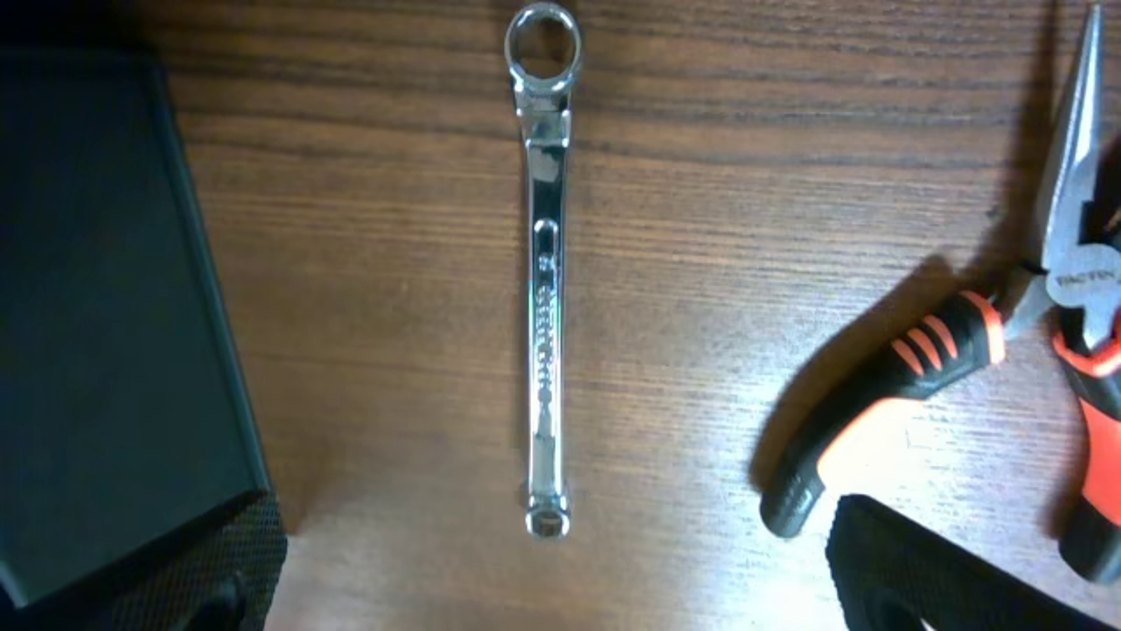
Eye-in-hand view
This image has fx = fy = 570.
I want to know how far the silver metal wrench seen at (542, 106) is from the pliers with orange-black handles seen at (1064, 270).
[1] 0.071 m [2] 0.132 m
2
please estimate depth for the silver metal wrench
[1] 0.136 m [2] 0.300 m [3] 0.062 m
1
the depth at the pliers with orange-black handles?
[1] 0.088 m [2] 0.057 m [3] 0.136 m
3
